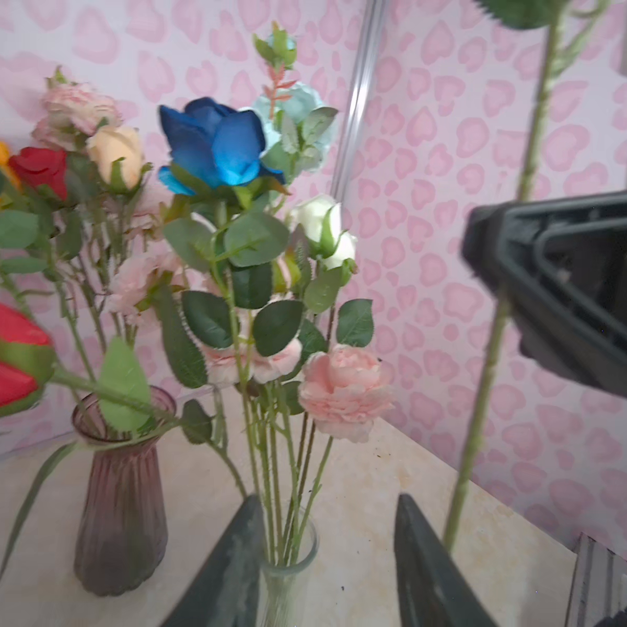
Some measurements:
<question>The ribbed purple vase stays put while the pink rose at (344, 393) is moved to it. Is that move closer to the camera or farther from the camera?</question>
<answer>Farther</answer>
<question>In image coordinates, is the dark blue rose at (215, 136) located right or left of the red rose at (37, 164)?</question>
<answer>Right</answer>
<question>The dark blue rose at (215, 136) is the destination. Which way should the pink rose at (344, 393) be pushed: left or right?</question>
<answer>Left</answer>
